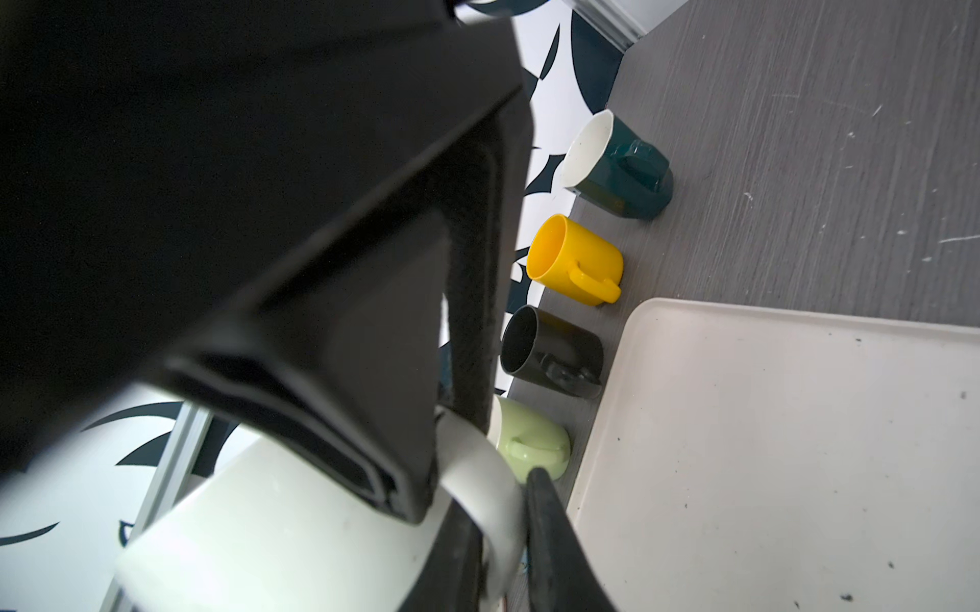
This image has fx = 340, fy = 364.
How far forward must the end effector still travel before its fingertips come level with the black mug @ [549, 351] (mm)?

The black mug @ [549, 351] is 243mm ahead.

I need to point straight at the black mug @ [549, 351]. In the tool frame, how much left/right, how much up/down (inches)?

Go 2.1in to the right and 5.2in down.

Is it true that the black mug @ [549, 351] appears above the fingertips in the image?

Yes.

